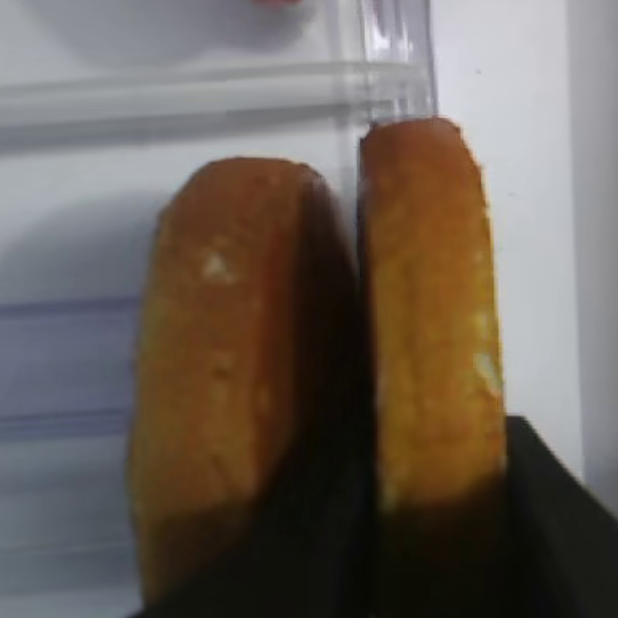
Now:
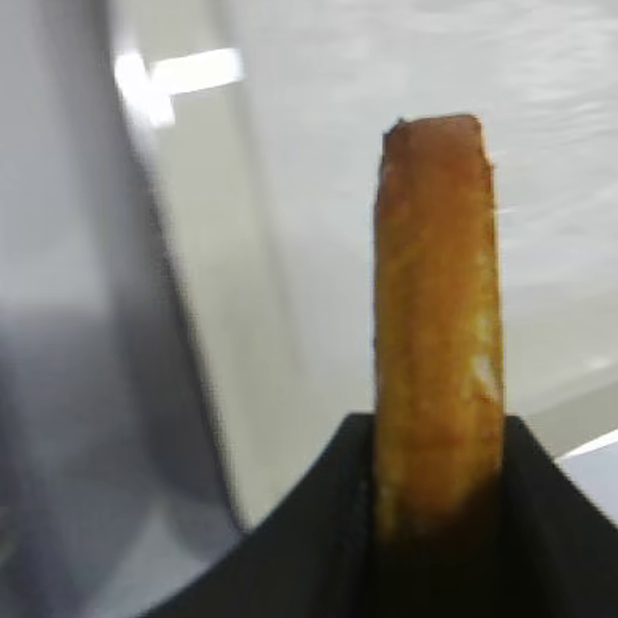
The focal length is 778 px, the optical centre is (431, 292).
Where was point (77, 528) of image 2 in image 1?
hidden
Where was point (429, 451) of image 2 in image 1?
moved
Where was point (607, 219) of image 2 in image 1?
out of view
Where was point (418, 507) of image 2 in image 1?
moved
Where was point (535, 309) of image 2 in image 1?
out of view
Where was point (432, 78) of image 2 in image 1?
out of view
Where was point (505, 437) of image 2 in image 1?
on the gripper
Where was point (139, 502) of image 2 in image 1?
hidden
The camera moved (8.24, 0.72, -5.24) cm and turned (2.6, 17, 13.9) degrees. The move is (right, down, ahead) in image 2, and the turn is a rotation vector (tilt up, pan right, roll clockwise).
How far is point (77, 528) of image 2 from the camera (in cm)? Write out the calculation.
In image 1: hidden, so can't triangulate
Depth ≈ 25.4 cm
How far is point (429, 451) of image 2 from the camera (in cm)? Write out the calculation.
In image 1: it moved, so can't triangulate
Depth ≈ 9.6 cm
